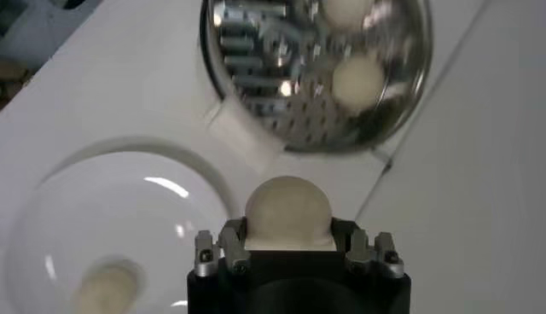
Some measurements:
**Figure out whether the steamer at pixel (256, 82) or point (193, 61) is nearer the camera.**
the steamer at pixel (256, 82)

